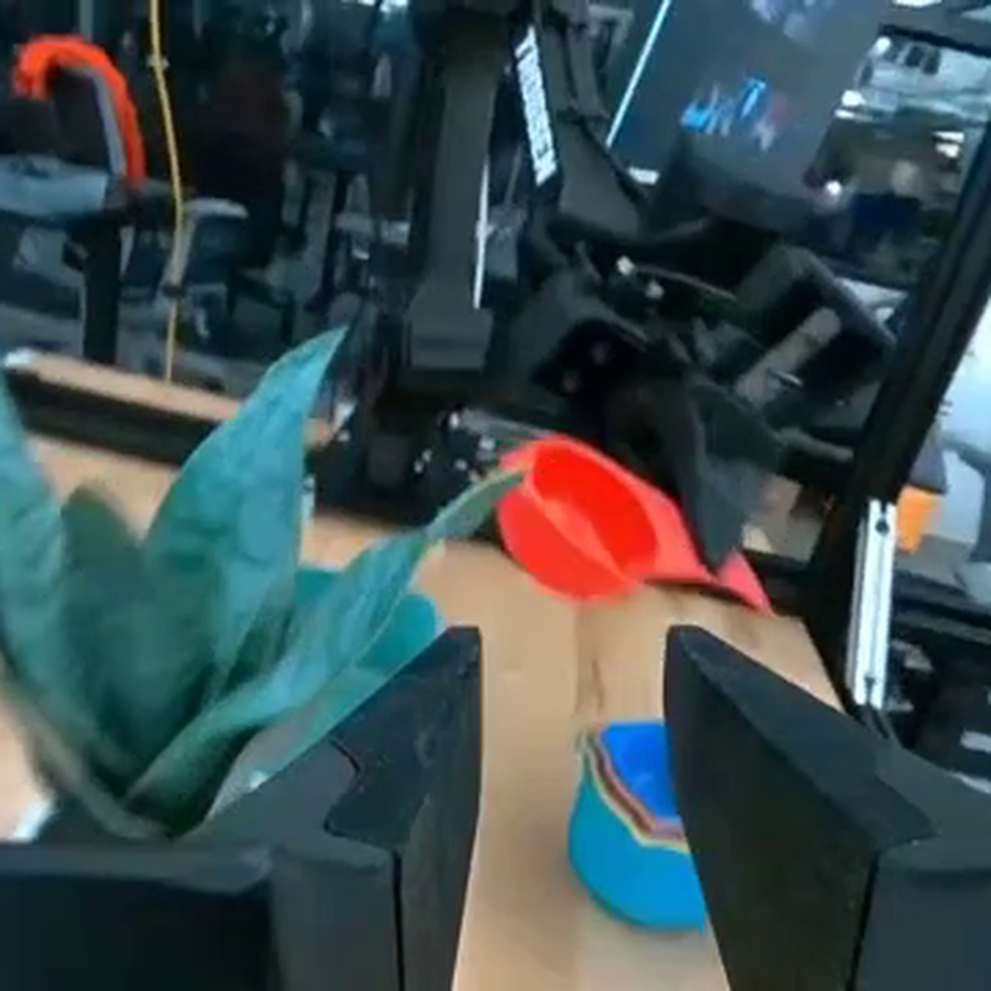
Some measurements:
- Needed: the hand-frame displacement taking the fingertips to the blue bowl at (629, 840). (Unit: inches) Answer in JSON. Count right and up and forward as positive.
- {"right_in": 2.0, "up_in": -8.4, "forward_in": 8.5}
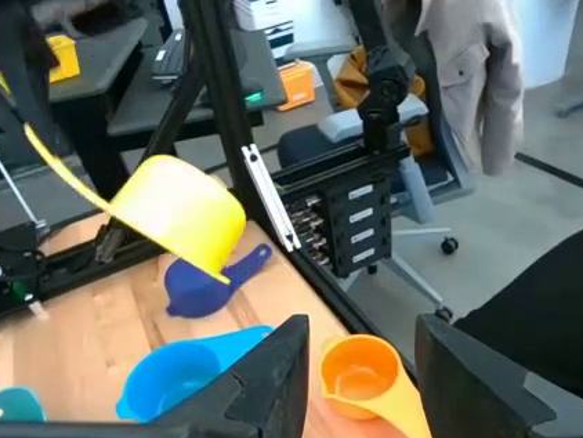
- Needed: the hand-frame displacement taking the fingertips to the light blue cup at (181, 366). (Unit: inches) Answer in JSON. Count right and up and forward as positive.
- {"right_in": -5.4, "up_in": -7.1, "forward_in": 9.9}
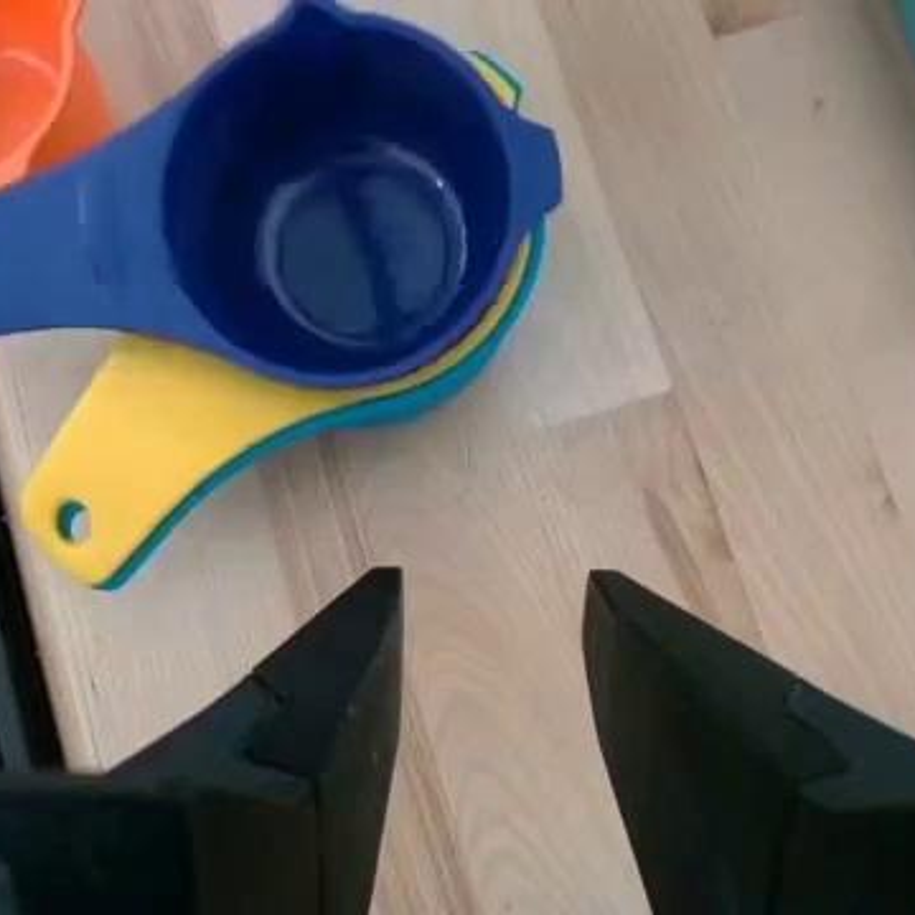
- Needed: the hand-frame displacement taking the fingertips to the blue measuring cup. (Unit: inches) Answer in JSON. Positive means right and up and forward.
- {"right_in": -1.6, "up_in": 1.4, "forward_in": 4.6}
